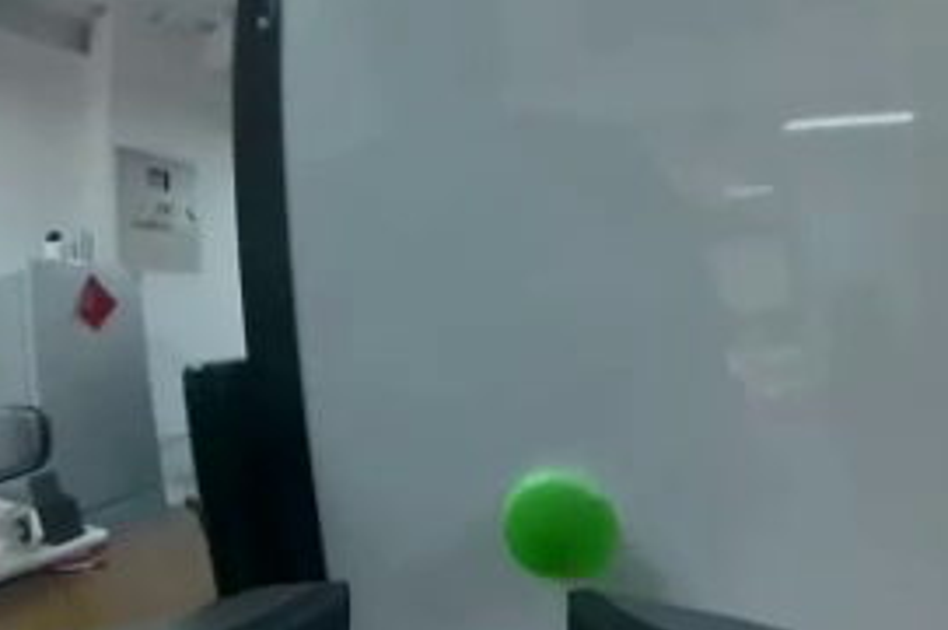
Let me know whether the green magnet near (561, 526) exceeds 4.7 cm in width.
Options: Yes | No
No

